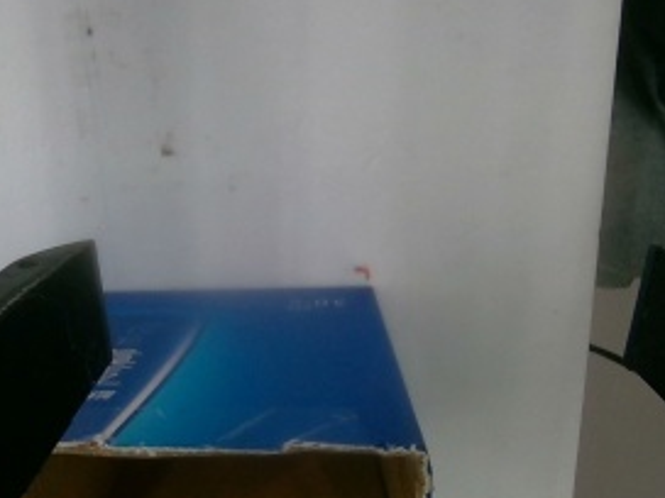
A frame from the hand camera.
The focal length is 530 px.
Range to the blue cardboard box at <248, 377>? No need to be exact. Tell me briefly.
22 cm.
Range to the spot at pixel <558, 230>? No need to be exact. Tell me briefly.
33 cm.
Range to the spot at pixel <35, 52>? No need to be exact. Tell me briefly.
28 cm.
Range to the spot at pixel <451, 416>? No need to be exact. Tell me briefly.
36 cm.
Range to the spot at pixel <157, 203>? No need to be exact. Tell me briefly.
31 cm.
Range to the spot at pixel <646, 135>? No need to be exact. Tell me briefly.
41 cm.
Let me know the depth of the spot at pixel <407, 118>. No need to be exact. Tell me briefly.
I'd estimate 30 cm.
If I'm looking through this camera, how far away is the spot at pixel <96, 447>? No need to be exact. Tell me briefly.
It's about 17 cm away.
